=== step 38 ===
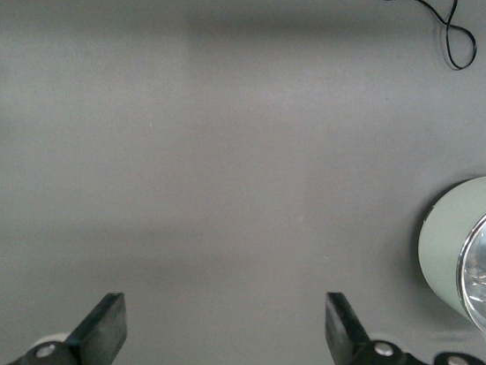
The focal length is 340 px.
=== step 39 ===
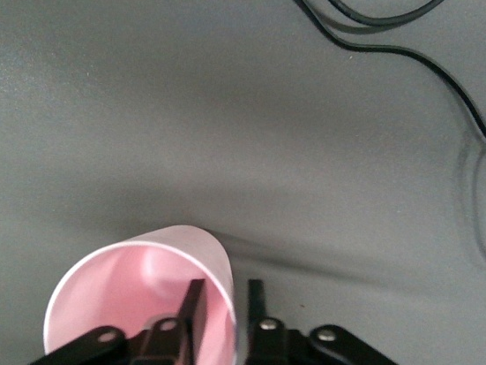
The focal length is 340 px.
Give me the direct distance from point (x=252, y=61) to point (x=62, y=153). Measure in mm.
130
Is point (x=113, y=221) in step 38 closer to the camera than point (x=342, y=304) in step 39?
no
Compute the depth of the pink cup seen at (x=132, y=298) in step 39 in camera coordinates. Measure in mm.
186
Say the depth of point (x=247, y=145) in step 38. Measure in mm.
590
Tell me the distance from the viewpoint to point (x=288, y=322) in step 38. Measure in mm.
639
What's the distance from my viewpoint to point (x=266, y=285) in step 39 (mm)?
211
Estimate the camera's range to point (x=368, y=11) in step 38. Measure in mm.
558
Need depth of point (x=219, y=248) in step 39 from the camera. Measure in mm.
200
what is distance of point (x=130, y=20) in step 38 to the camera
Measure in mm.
559
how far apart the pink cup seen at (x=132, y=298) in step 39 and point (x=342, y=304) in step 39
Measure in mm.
125
